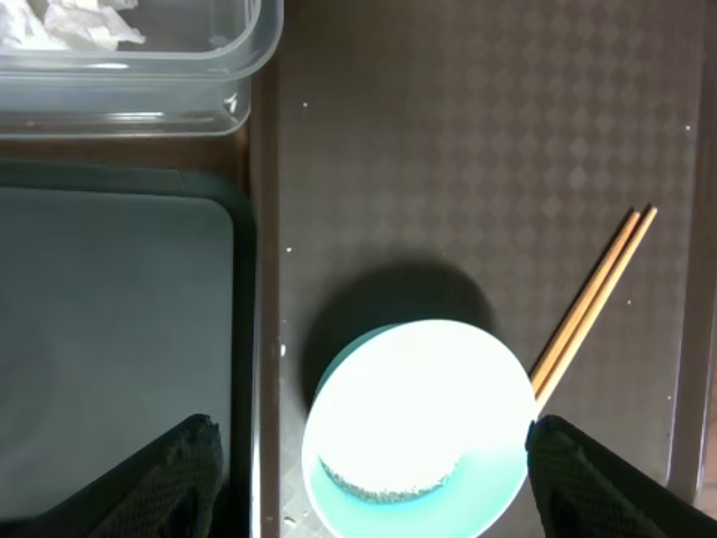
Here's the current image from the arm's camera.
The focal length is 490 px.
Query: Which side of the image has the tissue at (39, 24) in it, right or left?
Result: Left
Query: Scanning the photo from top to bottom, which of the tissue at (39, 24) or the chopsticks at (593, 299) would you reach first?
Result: The tissue
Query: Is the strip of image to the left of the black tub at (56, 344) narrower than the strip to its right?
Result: Yes
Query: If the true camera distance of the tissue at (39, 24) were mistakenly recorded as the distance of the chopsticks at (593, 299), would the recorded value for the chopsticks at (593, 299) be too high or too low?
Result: Too low
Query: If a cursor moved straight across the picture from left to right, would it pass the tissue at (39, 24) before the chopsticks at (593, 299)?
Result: Yes
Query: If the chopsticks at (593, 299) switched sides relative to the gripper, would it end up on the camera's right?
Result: No
